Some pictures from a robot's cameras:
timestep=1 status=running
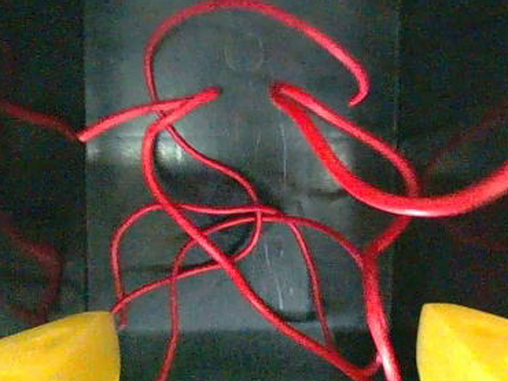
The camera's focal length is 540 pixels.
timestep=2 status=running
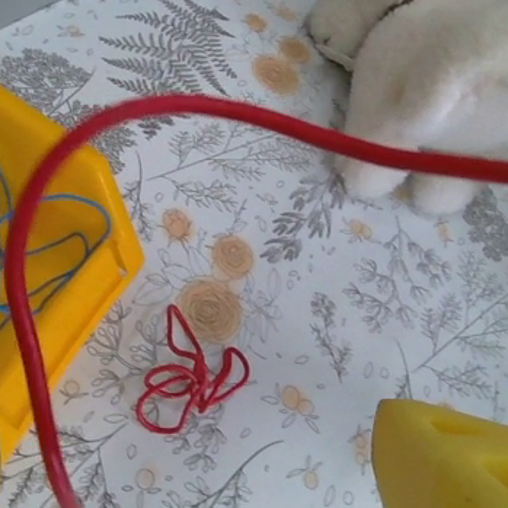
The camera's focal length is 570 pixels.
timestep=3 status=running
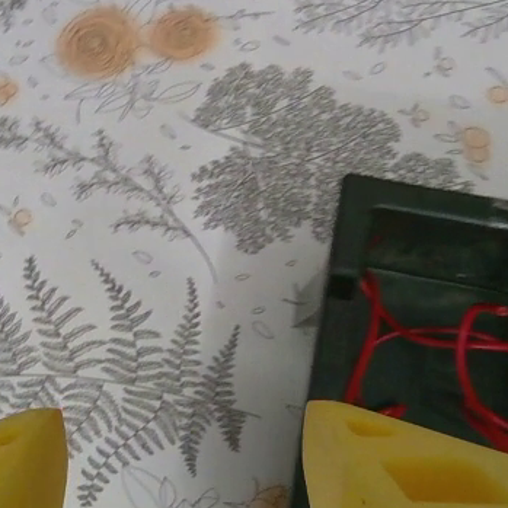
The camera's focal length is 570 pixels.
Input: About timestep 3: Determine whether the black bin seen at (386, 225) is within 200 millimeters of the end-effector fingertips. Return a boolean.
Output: True
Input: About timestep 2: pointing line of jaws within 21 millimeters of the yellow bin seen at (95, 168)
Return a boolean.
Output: False
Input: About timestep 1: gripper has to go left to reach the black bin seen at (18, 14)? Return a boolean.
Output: True
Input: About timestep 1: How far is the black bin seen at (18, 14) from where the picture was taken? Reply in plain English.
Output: The black bin seen at (18, 14) lies at roughly 111 millimeters from the camera.
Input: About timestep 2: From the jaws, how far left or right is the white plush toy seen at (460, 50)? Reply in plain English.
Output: The lateral offset of the white plush toy seen at (460, 50) from the gripper fingertips is 174 millimeters to the right.
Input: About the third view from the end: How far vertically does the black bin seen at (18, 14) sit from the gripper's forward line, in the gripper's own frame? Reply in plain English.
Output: Looking through the wrist camera, the vertical separation between the gripper's forward line and the black bin seen at (18, 14) is 47 millimeters up.
